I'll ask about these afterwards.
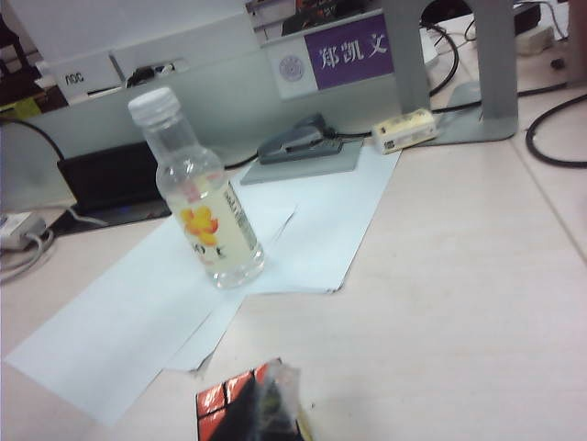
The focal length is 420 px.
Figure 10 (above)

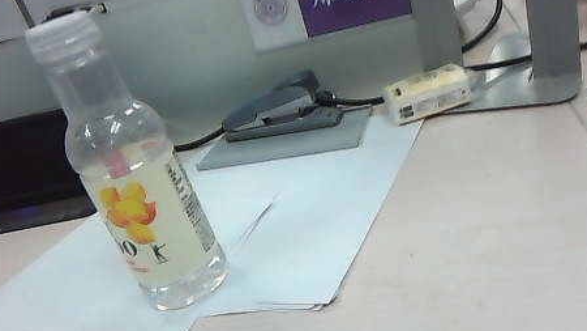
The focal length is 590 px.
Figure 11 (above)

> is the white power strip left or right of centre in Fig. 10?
left
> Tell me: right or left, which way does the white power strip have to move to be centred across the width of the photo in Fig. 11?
left
